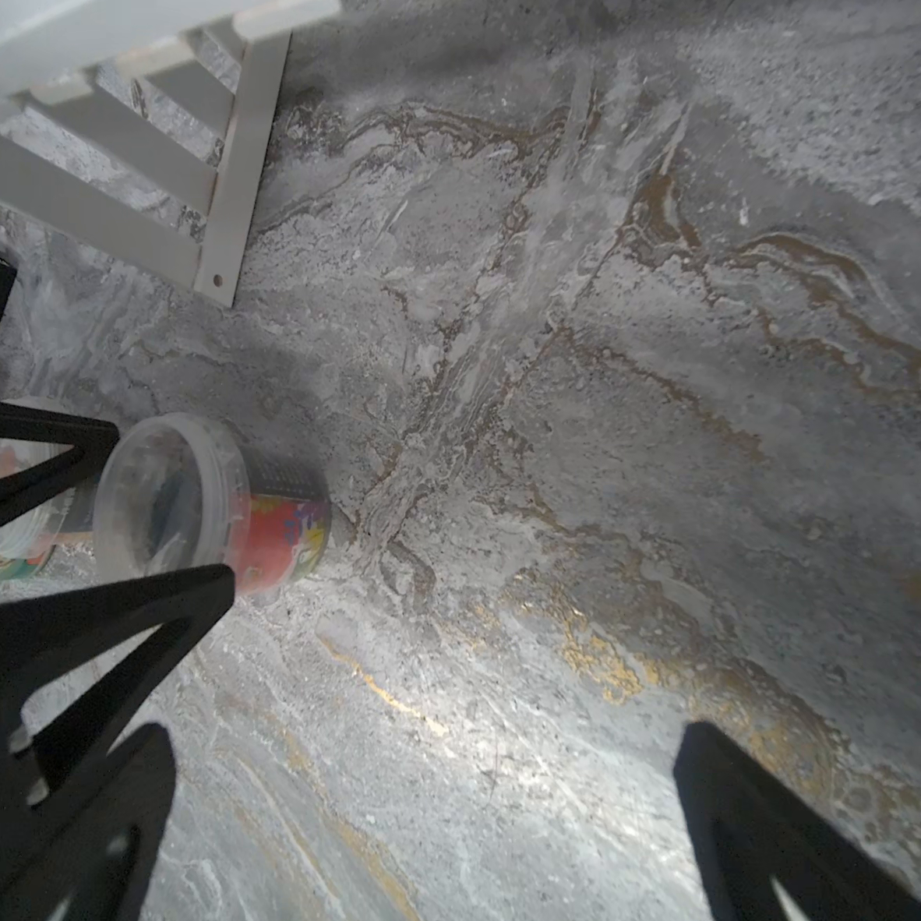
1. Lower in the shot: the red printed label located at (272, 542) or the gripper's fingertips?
In the shot, the gripper's fingertips appear lower than the red printed label located at (272, 542).
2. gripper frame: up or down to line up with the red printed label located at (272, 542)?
Move down.
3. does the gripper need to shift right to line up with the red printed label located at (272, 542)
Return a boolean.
False
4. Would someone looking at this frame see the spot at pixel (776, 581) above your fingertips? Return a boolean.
True.
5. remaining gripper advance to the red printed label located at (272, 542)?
4 in along the approach axis.
